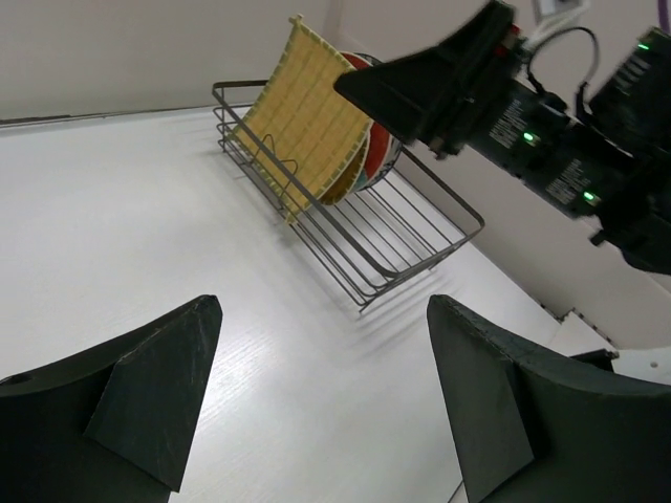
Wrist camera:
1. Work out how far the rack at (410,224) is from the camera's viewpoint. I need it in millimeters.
748mm
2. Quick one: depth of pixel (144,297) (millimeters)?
462mm
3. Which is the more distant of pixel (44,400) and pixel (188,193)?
pixel (188,193)
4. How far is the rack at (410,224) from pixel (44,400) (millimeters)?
713mm
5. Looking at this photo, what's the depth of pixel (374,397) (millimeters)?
487mm
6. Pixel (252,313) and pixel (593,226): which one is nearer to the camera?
pixel (252,313)
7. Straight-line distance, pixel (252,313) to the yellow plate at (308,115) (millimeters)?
291mm
